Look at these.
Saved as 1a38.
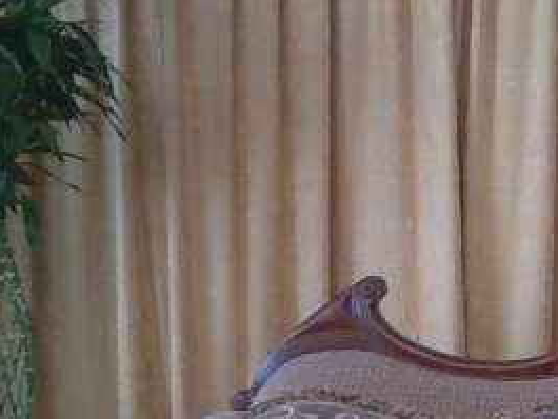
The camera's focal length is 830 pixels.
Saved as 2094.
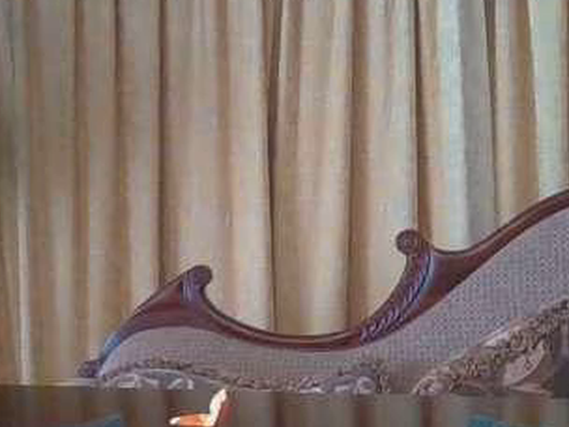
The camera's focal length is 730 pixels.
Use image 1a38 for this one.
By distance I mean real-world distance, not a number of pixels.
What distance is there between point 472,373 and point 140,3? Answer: They're about 1.69 metres apart.
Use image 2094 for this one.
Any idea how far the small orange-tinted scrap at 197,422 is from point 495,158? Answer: Best guess: 1.96 metres.
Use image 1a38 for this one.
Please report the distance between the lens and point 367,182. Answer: Around 2.41 metres.
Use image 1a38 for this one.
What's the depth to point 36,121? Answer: About 2.23 metres.
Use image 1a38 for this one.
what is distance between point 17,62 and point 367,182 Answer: I get 0.95 metres.
